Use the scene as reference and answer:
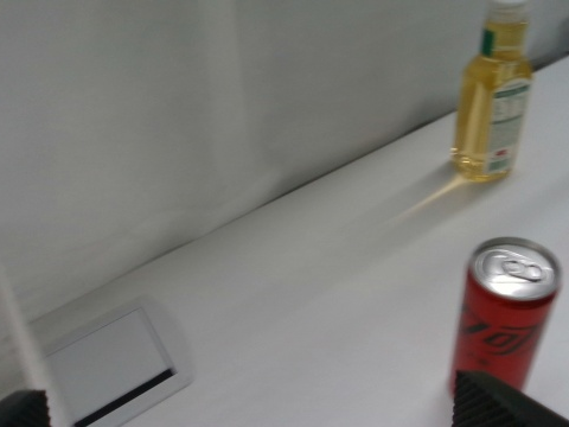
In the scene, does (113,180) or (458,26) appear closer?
(113,180)

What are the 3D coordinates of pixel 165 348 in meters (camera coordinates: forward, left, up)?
(0.497, 0.111, -0.125)

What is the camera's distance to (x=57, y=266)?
0.496 m

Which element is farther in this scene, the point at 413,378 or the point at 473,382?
the point at 413,378

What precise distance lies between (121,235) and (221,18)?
22.2 centimetres

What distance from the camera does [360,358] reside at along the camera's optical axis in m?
0.455

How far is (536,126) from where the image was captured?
61.0 centimetres

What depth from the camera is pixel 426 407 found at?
0.416 metres

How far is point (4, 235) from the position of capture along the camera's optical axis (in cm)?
45.1

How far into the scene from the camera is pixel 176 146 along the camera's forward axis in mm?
494

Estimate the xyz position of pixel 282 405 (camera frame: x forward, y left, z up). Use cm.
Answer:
(43.9, 0.1, -15.7)

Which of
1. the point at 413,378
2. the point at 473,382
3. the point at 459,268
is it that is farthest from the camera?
the point at 459,268

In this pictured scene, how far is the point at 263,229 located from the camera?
58.5cm

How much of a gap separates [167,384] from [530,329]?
11.75 inches

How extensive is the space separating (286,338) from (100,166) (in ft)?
0.733

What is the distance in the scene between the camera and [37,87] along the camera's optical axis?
399 millimetres

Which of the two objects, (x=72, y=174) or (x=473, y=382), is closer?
(x=473, y=382)

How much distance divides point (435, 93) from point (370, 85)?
11.9cm

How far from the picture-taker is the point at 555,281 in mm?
303

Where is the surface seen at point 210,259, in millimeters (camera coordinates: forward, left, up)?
(568, 79, -49)

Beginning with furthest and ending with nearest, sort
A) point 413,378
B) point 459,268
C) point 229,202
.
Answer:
point 229,202 > point 459,268 > point 413,378

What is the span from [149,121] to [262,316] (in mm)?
205

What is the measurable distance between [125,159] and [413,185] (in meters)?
0.303
